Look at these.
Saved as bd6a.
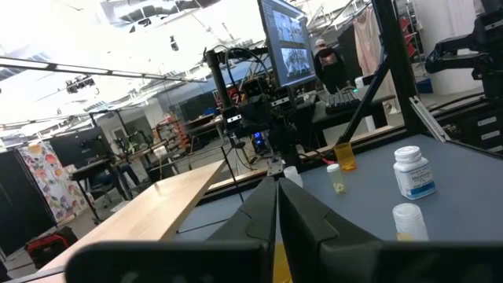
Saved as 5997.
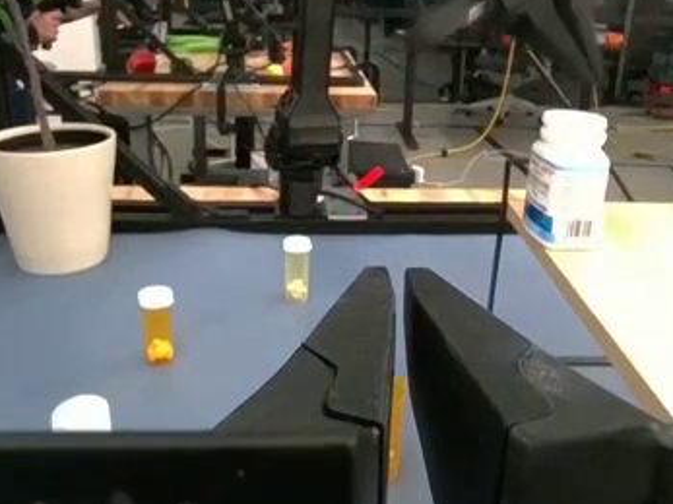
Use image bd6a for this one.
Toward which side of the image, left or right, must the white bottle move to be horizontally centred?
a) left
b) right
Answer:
a
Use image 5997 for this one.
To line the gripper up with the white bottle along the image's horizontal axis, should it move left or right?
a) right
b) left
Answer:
a
